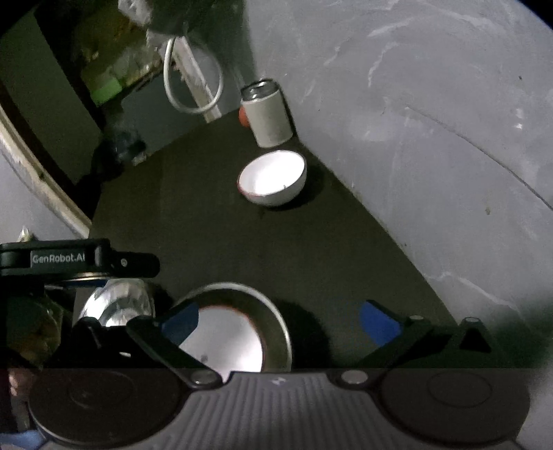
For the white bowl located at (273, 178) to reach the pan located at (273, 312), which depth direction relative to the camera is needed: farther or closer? closer
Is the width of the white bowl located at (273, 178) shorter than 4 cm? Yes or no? no
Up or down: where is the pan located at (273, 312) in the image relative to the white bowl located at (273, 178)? down
